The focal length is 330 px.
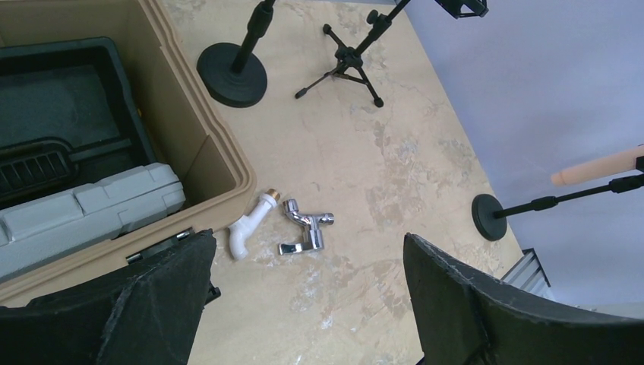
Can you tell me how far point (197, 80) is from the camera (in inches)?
11.80

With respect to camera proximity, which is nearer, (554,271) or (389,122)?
(389,122)

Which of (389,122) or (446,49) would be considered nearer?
(389,122)

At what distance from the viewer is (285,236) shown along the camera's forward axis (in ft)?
1.586

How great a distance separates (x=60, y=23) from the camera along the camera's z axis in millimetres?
285

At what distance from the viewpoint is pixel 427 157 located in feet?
2.325

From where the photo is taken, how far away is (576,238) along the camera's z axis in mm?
718

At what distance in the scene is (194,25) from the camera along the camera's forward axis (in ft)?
1.680

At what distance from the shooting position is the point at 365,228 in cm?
56.5

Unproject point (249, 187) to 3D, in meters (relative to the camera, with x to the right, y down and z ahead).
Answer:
(-0.069, 0.002, 0.289)

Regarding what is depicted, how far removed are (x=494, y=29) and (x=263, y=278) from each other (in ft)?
2.371

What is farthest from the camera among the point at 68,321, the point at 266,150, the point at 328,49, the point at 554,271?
the point at 554,271

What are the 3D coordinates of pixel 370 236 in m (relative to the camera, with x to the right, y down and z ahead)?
(0.076, 0.089, 0.566)

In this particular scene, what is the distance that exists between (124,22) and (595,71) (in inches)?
30.50

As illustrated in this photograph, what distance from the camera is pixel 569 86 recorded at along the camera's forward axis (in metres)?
0.653

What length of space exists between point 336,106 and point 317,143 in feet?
0.317

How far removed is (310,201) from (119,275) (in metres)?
0.435

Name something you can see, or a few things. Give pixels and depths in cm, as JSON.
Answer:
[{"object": "grey box", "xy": [91, 212], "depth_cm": 24.6}, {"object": "black tray", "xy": [68, 83], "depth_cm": 32.8}]
